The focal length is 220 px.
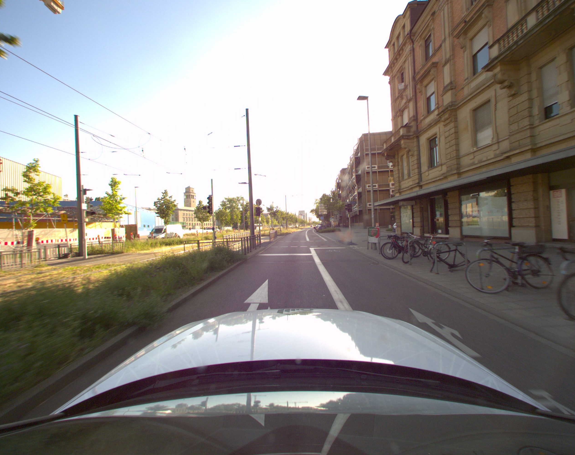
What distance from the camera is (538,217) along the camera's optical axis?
365 inches

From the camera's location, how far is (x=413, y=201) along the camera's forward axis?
58.8 feet

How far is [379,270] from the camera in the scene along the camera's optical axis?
7.14 metres

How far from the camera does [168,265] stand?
275 inches

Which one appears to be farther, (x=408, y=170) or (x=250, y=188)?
(x=408, y=170)

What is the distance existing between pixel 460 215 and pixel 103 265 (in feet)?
65.0

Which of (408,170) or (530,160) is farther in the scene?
(408,170)

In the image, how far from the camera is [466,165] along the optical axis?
13.0m

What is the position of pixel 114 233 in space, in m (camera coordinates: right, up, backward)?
(-21.99, -0.77, -28.77)

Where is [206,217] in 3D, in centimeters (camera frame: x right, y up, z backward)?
(-1281, 165, -3555)

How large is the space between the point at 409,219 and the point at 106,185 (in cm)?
3491

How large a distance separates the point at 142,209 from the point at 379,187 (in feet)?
218

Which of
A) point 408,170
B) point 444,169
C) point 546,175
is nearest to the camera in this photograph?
point 546,175

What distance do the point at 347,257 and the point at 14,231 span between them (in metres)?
30.6

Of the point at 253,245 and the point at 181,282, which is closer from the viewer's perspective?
the point at 181,282

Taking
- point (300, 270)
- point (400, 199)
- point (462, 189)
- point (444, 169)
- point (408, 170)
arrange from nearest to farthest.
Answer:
point (300, 270)
point (462, 189)
point (444, 169)
point (400, 199)
point (408, 170)

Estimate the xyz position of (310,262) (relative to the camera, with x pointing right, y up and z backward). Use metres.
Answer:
(0.93, -1.40, -8.95)

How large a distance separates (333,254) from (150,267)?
25.6 ft

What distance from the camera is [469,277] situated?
15.0 feet

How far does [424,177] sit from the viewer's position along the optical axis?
56.1 ft

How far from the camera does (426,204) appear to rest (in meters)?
17.4

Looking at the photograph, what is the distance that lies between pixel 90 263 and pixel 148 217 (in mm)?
70954

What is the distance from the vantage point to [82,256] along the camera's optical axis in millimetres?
15927
